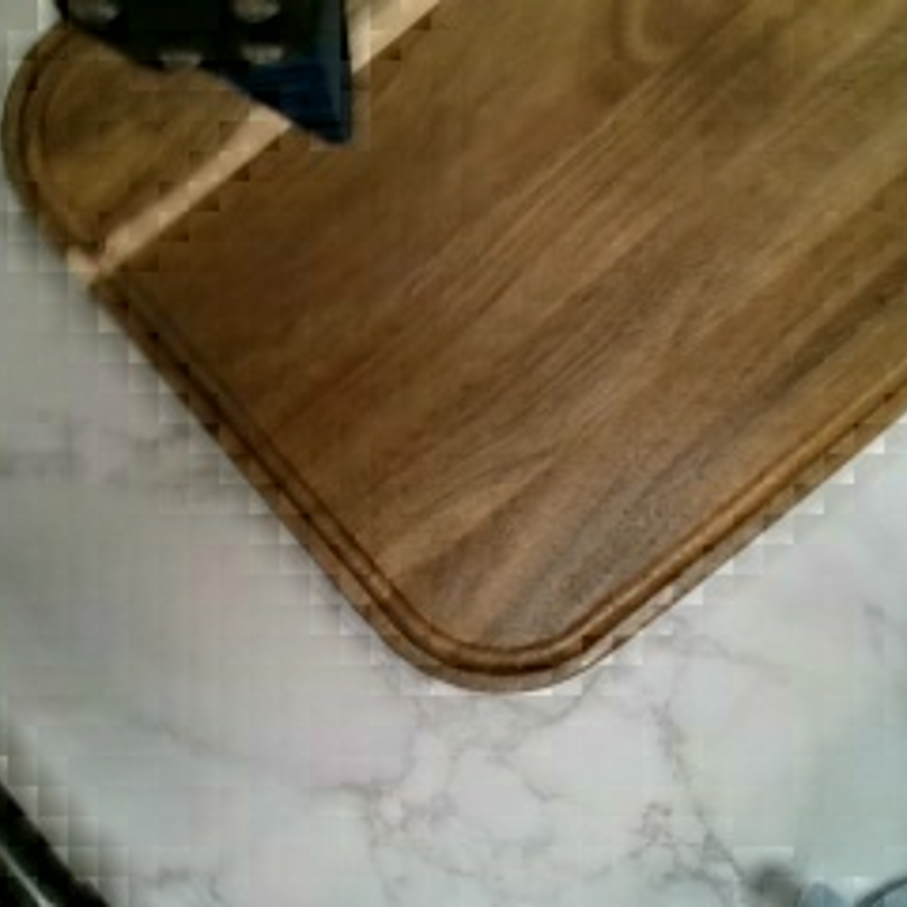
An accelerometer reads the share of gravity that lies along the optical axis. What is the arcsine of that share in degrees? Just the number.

83

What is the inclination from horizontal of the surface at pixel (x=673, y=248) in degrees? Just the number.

0

